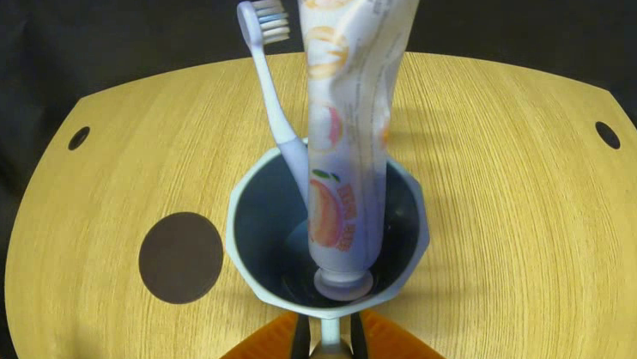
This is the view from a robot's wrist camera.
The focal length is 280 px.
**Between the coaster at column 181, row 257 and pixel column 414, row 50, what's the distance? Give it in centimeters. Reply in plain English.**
Straight-line distance, the coaster at column 181, row 257 to pixel column 414, row 50: 39.5 centimeters.

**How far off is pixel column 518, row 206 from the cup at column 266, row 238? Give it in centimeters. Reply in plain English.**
Straight-line distance, the cup at column 266, row 238 to pixel column 518, row 206: 22.8 centimeters.

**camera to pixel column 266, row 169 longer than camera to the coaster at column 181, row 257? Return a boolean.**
false

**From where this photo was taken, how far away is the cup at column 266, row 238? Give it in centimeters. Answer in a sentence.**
The cup at column 266, row 238 sits 12.3 centimeters from the camera.

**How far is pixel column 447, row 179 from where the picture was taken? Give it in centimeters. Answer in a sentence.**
Pixel column 447, row 179 sits 23.1 centimeters from the camera.

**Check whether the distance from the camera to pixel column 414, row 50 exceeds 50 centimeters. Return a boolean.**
false

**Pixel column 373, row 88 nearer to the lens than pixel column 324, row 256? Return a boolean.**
true

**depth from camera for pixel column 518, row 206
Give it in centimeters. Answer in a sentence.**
The camera is separated from pixel column 518, row 206 by 20.7 centimeters.

